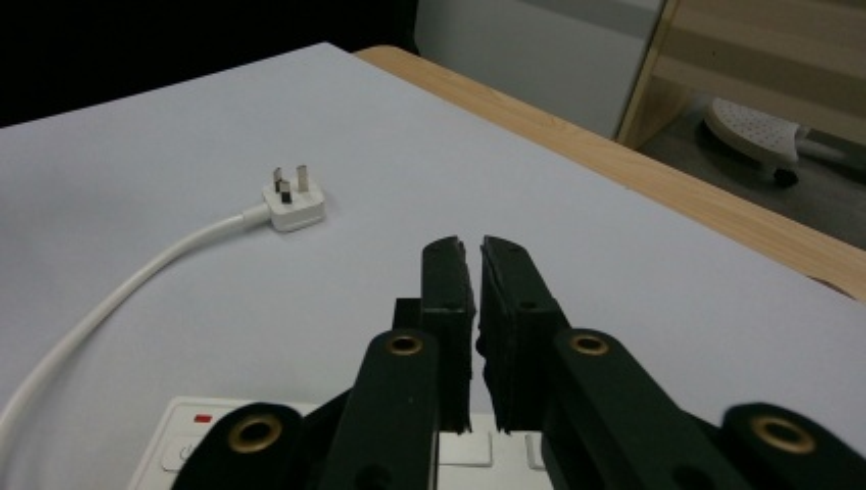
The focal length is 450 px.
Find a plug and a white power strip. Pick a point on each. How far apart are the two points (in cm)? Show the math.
Plug: pixel (293, 197), depth ≈ 29.6 cm
White power strip: pixel (489, 460), depth ≈ 17.2 cm
Gap across the image ≈ 16.3 cm
Depth gap = 29.6 - 17.2 = 12.4 cm
Total distance = √(gap across the image² + depth gap²) = √(16.3² + 12.4²) = 20.5 cm
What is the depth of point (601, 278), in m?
0.28
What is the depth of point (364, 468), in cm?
4.6
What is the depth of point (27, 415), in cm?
20.0
